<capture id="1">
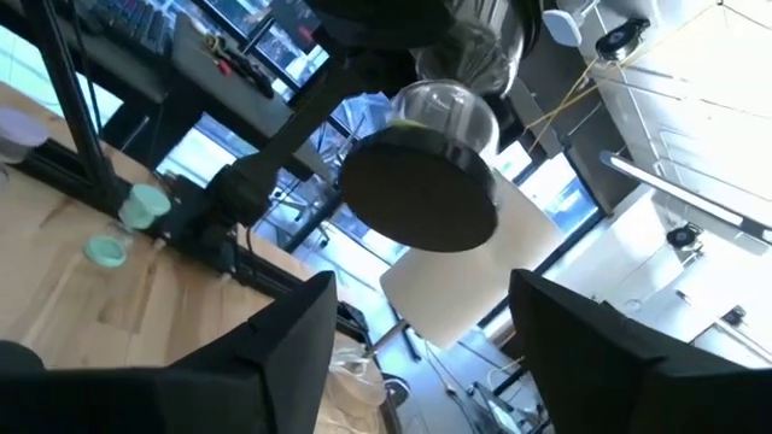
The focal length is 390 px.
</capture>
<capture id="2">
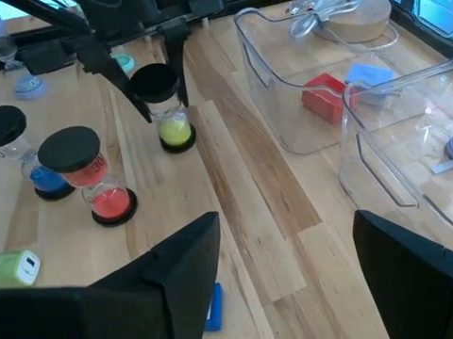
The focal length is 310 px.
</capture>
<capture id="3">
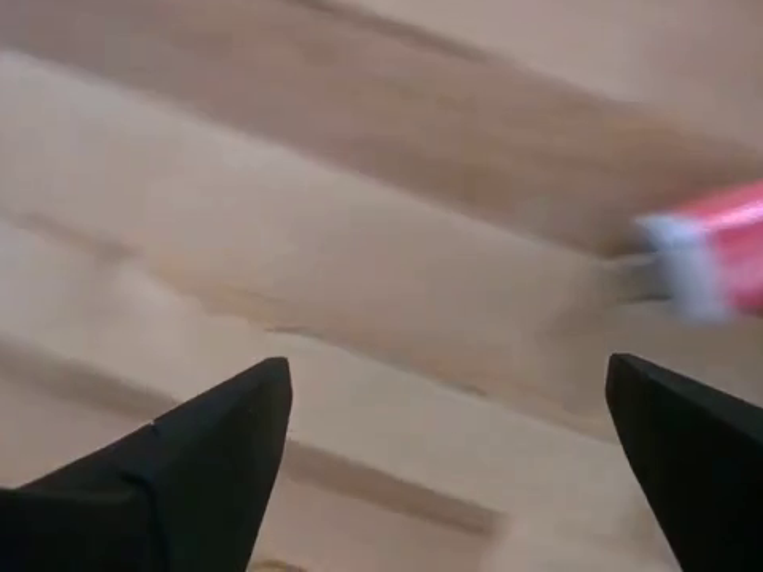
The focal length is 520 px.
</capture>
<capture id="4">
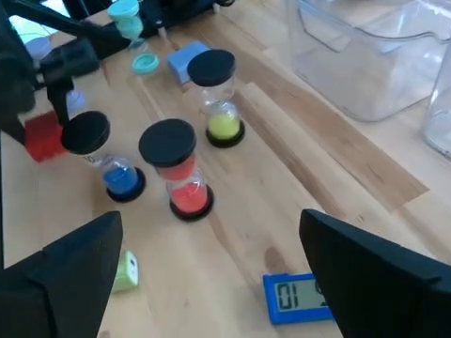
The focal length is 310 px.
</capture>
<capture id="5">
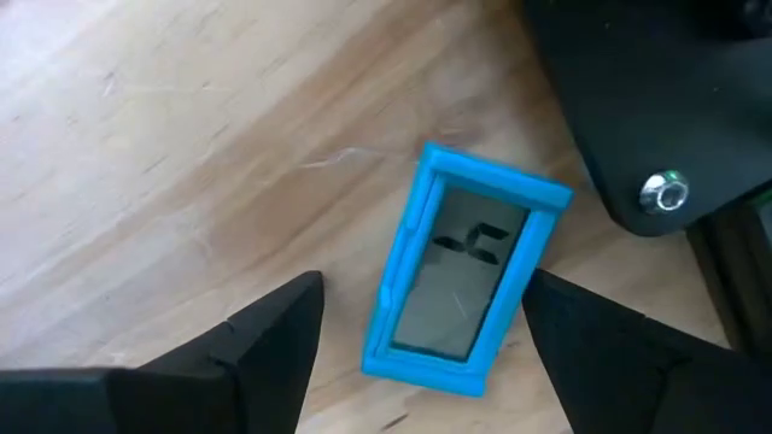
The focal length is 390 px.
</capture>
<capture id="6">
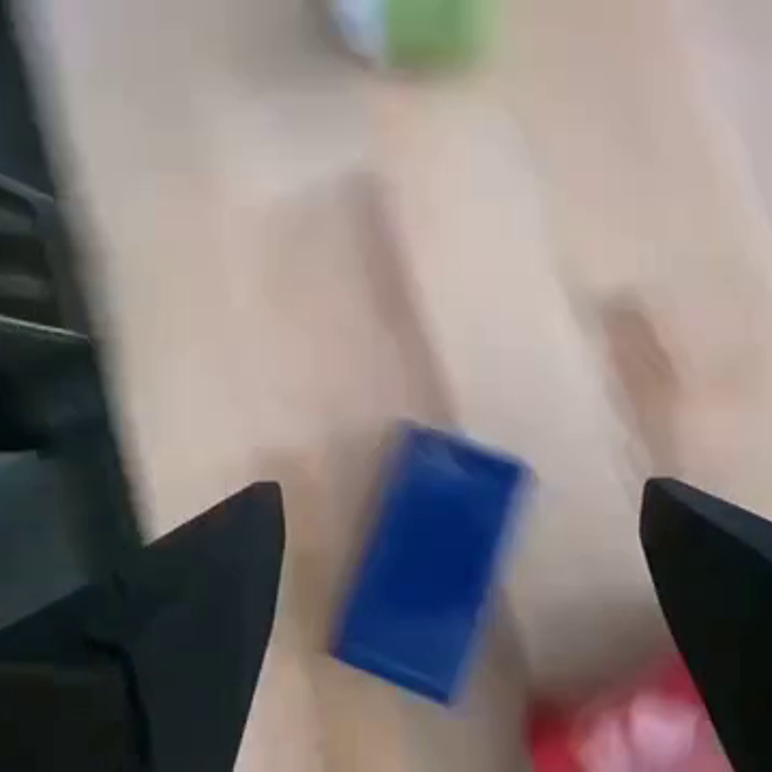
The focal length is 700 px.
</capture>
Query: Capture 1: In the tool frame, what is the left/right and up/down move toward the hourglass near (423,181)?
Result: 0.3 cm left, 3.0 cm up
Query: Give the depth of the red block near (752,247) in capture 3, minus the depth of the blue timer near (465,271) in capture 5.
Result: 2.0 cm
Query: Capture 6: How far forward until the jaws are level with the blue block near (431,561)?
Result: 5.2 cm
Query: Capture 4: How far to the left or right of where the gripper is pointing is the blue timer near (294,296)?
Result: 7.1 cm right
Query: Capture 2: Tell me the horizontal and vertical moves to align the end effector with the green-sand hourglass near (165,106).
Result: 10.9 cm left, 0.7 cm up
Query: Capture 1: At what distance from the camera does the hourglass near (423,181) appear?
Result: 9.5 cm
